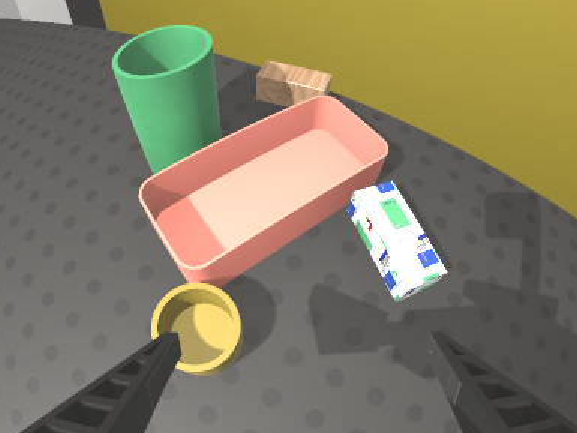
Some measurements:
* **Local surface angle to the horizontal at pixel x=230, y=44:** 90°
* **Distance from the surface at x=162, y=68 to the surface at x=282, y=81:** 116 millimeters
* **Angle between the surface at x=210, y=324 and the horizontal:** 0°
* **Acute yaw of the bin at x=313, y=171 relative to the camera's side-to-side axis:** 37°
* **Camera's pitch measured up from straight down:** 32°
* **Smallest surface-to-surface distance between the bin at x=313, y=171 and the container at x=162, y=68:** 8 millimeters
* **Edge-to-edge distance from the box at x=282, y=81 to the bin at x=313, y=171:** 21 millimeters
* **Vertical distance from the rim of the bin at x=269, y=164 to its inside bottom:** 41 millimeters
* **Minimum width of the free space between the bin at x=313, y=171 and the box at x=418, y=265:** 4 millimeters
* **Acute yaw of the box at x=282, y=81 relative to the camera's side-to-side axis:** 17°
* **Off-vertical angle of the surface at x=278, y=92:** 0°
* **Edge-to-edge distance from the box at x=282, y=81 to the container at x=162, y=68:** 62 millimeters
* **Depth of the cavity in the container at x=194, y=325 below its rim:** 28 millimeters
